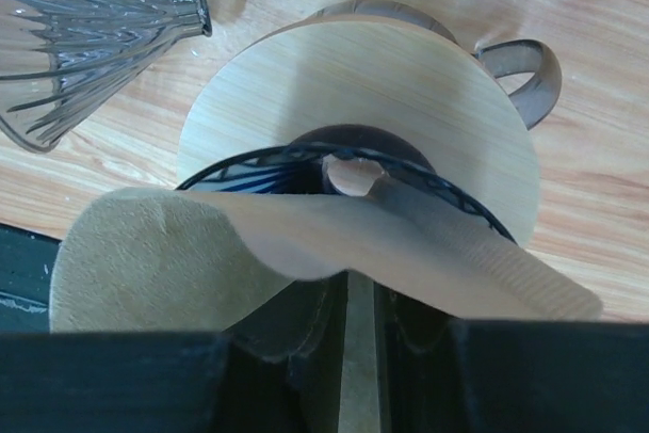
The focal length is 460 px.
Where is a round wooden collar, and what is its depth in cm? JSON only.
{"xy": [346, 69], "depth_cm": 12.9}
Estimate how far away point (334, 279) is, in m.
0.107
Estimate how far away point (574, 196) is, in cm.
26.3
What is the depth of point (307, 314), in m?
0.084
